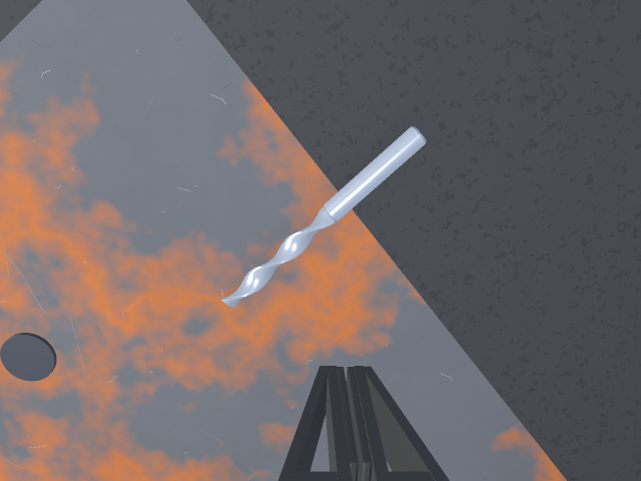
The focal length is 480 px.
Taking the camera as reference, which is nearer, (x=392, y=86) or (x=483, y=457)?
(x=392, y=86)

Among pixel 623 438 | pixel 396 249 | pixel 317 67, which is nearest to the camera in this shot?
pixel 317 67

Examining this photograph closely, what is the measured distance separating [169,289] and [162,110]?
72 millimetres

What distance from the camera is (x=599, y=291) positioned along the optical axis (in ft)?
0.68

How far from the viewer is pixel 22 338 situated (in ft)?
0.67

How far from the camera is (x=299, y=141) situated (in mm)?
184

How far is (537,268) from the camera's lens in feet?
0.67

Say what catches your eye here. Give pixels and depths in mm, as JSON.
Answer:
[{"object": "coin", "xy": [28, 357], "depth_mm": 208}]

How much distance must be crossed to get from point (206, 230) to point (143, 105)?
0.05m

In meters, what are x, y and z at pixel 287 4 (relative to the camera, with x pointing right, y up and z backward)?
(-0.011, 0.083, -0.170)

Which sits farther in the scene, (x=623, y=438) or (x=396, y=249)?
(x=623, y=438)

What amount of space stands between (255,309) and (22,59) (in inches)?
5.01

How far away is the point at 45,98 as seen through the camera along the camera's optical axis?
0.581ft

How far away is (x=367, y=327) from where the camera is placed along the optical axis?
209mm

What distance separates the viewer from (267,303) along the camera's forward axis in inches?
8.04

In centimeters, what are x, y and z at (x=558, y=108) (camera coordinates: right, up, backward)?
(9.0, 5.0, -18.3)

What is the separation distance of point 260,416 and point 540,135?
0.17m

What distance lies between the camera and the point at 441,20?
172 mm
